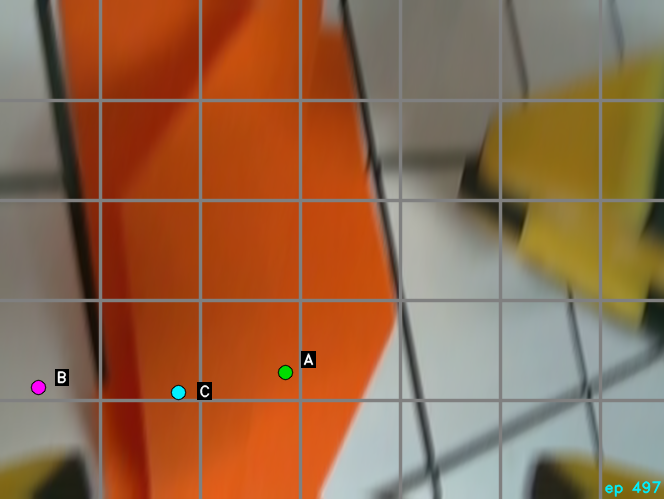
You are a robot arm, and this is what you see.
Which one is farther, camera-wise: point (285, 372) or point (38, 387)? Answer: point (285, 372)
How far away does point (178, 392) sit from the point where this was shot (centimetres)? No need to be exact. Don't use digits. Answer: fifteen centimetres
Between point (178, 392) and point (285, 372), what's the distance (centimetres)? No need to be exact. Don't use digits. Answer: four centimetres
